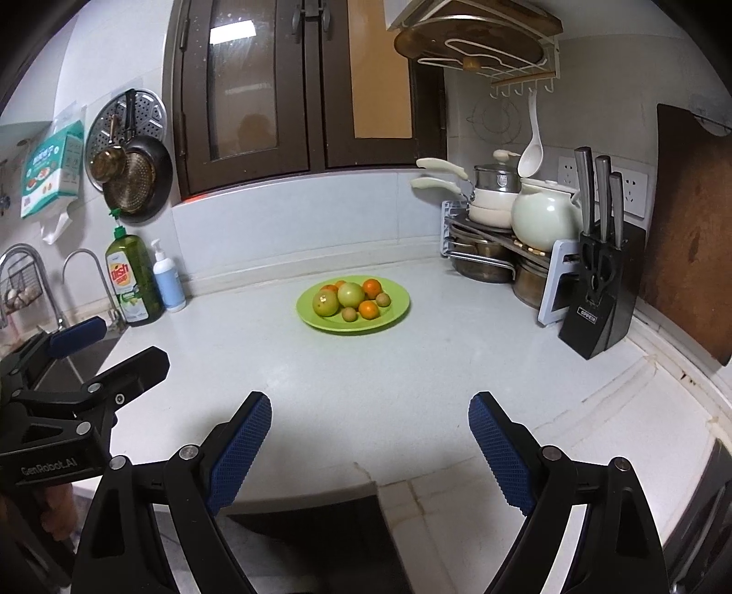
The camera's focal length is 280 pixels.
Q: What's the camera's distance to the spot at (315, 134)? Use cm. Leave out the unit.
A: 61.1
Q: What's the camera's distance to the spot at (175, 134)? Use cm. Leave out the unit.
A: 48.5
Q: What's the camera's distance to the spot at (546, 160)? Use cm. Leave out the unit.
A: 52.7
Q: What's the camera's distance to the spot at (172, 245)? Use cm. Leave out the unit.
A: 58.2
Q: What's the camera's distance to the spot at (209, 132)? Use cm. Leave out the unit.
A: 53.0
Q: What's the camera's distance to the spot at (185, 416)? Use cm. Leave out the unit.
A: 31.5
